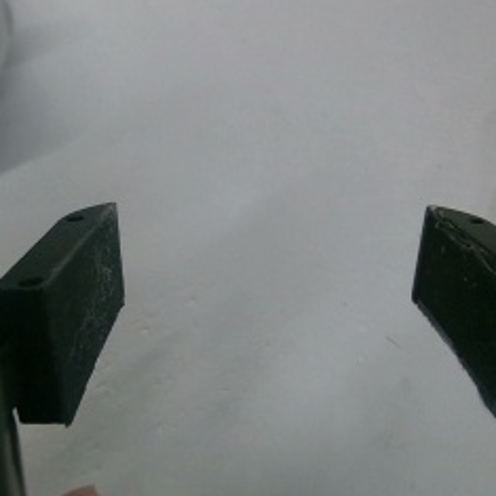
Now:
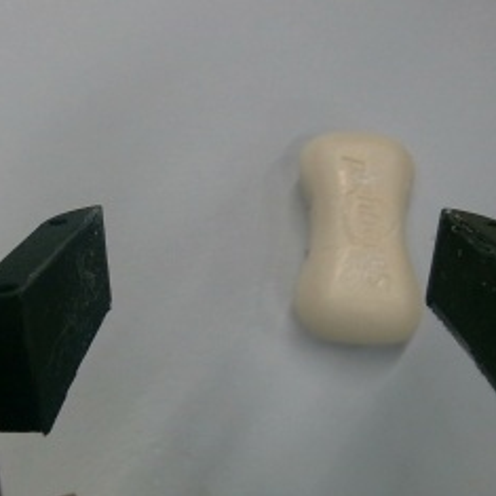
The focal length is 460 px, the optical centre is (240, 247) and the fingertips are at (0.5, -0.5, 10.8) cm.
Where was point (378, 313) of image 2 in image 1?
out of view
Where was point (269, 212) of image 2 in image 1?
[486, 150]
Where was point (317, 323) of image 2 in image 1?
out of view
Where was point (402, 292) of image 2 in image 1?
out of view
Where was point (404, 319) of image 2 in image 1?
out of view
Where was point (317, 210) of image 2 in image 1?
out of view
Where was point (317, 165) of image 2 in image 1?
out of view
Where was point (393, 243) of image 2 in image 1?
out of view
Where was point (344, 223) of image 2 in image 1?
out of view
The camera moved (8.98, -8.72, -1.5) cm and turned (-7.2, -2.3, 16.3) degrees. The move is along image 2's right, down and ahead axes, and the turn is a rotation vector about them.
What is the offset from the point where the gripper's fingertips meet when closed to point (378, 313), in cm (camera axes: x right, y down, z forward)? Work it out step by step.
Same point in image 1: out of view, so can't triangulate
Estimated depth ≈ 17.3 cm
Right of the camera = (x - centre x) * depth / focal length = (378 - 240) * 17.3 / 460 = 5.2 cm
Down from the camera = (y - centre y) * depth / focal length = (313 - 247) * 17.3 / 460 = 2.5 cm
Offset = (right, down, depth) - fingertips = (5.2, 2.5, 17.3) - (0.5, -0.5, 10.8) = (4.7, 3.0, 6.5) cm
Between the fingers? no
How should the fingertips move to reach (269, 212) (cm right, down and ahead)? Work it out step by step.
Same point in image 1: (486, 150)
Lens distortion: small
With the camera's turn undone = (486, 150) rotated by (7.2, 2.3, -16.3) degrees = (474, 12)
Shift in x = 474 - 269 = 205 px
Pixels from centre = 474 - 240 = 234 px
Depth = (focal length * move right - pixels from centre * move ahead) / shift = (460 * 8.98 - 234 * (-1.5)) / 205 = (4130.8 - (-351)) / 205 = 4481.8 / 205 = 21.9 cm
Right of the camera = (x - centre x) * depth / focal length = (269 - 240) * 21.9 / 460 = 1.4 cm
Down from the camera = (y - centre y) * depth / focal length = (212 - 247) * 21.9 / 460 = -1.7 cm
Offset = (right, down, depth) - fingertips = (1.4, -1.7, 21.9) - (0.5, -0.5, 10.8) = (0.9, -1.2, 11.1) cm
Between the fingers? no
